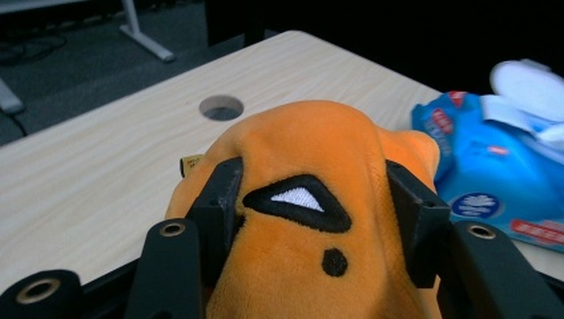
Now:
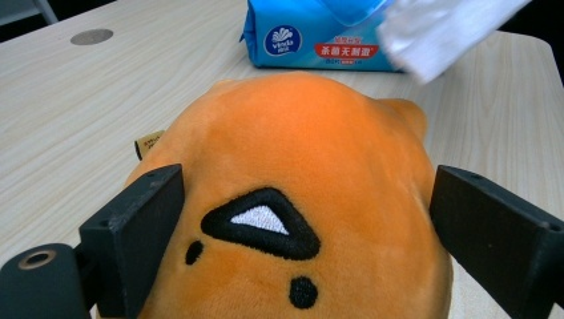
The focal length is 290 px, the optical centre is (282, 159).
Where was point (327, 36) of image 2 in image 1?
[536, 217]
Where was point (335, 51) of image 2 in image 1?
[536, 231]
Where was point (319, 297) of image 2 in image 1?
moved
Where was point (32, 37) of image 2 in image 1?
[160, 95]
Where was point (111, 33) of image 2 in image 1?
[241, 109]
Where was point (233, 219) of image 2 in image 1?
moved
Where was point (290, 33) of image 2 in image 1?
[492, 203]
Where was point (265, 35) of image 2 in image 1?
[457, 195]
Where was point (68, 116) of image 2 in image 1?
hidden
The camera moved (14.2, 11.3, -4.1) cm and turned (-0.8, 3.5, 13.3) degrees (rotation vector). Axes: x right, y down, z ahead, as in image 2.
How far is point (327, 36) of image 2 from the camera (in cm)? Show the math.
In image 1: (536, 217)
Lens distortion: small
With the camera's turn undone = (536, 217) rotated by (0.8, -3.5, -13.3) degrees = (512, 155)
Parallax in x = 512 - 327 = 185 px
Pixels from centre = 512 - 282 = 230 px
Depth = (focal length * move right - pixels from centre * move ahead) / parallax = (290 * 14.2 - 230 * (-4.1)) / 185 = (4118 - (-943)) / 185 = 5061 / 185 = 27.4 cm
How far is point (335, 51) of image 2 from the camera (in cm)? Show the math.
In image 1: (536, 231)
Lens distortion: small
With the camera's turn undone = (536, 231) rotated by (0.8, -3.5, -13.3) degrees = (514, 168)
Parallax in x = 514 - 335 = 179 px
Pixels from centre = 514 - 282 = 232 px
Depth = (focal length * move right - pixels from centre * move ahead) / parallax = (290 * 14.2 - 232 * (-4.1)) / 179 = (4118 - (-951.2)) / 179 = 5069.2 / 179 = 28.3 cm
